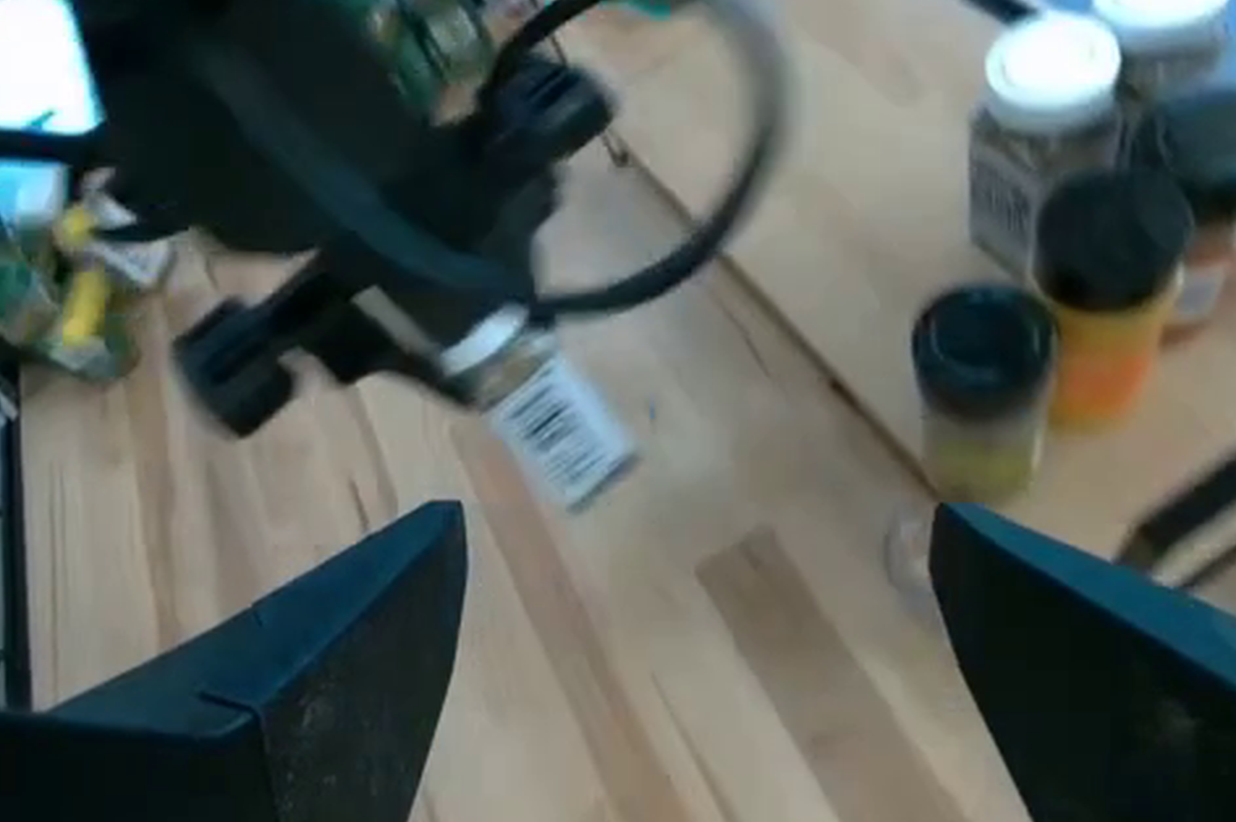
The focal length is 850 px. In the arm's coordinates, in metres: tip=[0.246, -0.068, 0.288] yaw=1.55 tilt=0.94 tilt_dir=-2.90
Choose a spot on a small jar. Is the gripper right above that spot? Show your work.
Small jar: pixel (983, 336)
Going straight down, the gripper lands at: (886, 778)
Error right in the picture ≈ 0.059 m
Error up in the picture ≈ 0.112 m
Picture right, in the arm's axes = (cos(yaw), sin(yaw)) = (cos(1.55), sin(1.55)) = (0.021, 1.000)
Picture up, in the arm's axes = (-sin(yaw), cos(yaw)) = (-1.000, 0.021)
Move = error right × picture right + error up × picture up = 0.059 × (0.021, 1.000) + 0.112 × (-1.000, 0.021) = (-0.111, 0.061) m
Goal = tip + move = (0.246, -0.068) + (-0.111, 0.061) = (0.135, -0.007) m
Distance to move = √((-0.111)² + 0.061²) = 0.127 m
Lined up (within 0.02 m)? 0.127 ≥ 0.02, so no
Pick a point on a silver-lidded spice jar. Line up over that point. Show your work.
Silver-lidded spice jar: pixel (1046, 121)
Going straight down, the gripper lands at: (886, 778)
Error right in the picture ≈ 0.098 m
Error up in the picture ≈ 0.199 m
Picture right, in the arm's axes = (cos(yaw), sin(yaw)) = (cos(1.55), sin(1.55)) = (0.021, 1.000)
Picture up, in the arm's axes = (-sin(yaw), cos(yaw)) = (-1.000, 0.021)
Move = error right × picture right + error up × picture up = 0.098 × (0.021, 1.000) + 0.199 × (-1.000, 0.021) = (-0.197, 0.102) m
Goal = tip + move = (0.246, -0.068) + (-0.197, 0.102) = (0.049, 0.034) m
Distance to move = √((-0.197)² + 0.102²) = 0.222 m
Already lined up (within 0.02 m)? 0.222 ≥ 0.02, so no
